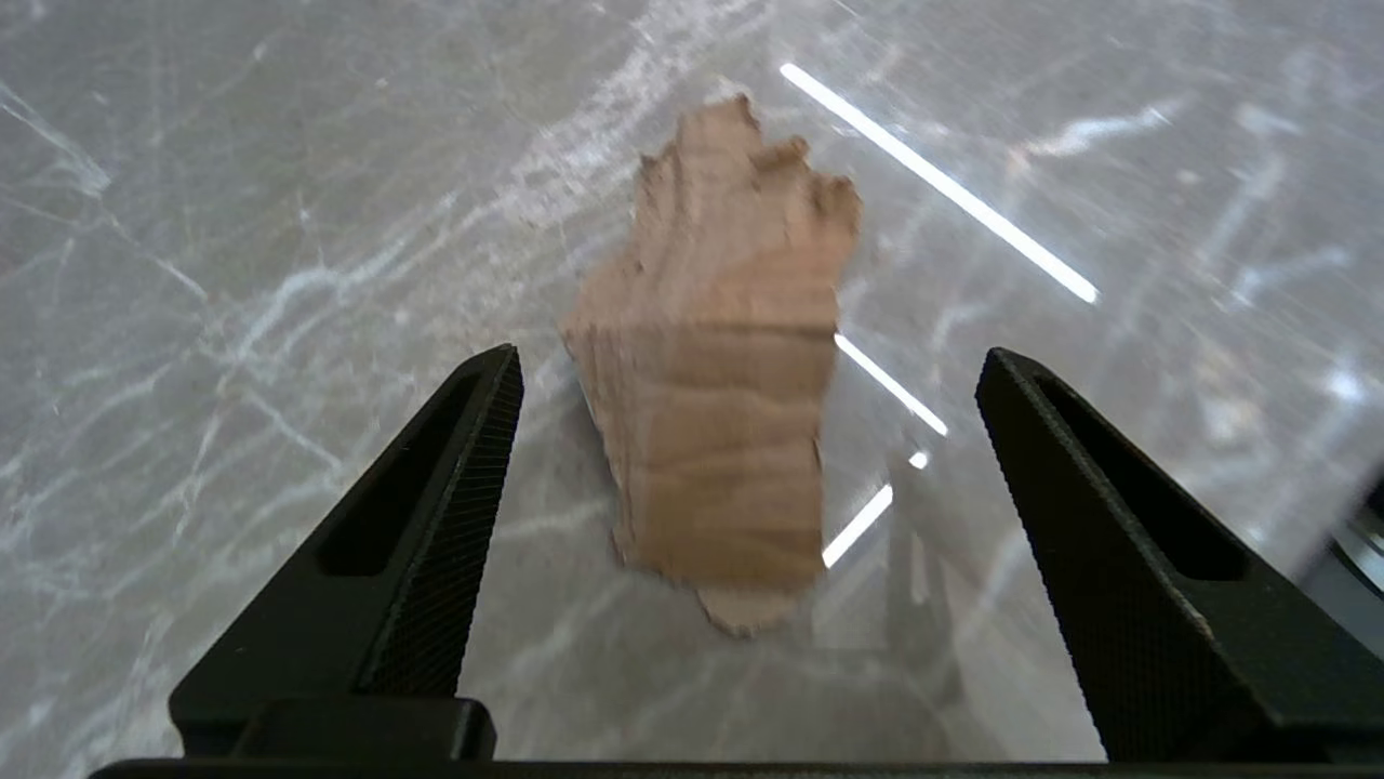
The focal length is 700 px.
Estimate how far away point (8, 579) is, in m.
0.15
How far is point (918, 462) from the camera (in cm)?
14.9
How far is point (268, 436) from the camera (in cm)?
15.9
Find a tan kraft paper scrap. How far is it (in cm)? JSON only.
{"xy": [720, 369], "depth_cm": 13.6}
